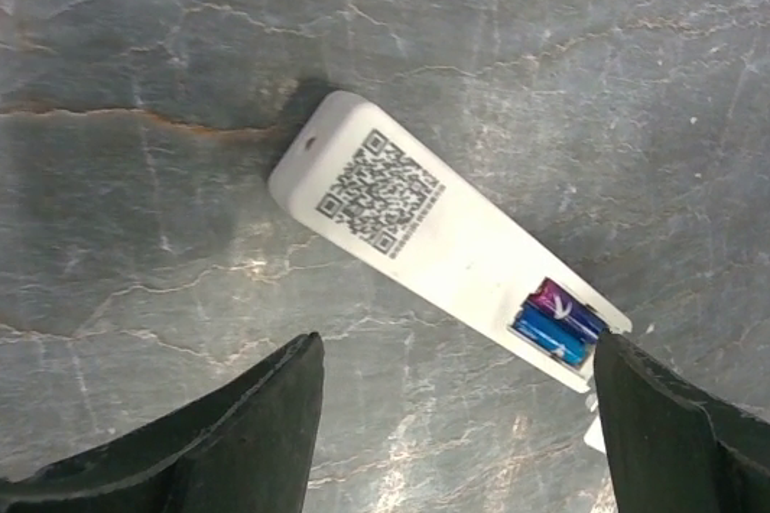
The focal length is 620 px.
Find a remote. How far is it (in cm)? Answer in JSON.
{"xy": [424, 229], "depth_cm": 17.5}
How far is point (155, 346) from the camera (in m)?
0.17
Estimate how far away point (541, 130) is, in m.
0.21
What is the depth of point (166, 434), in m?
0.09
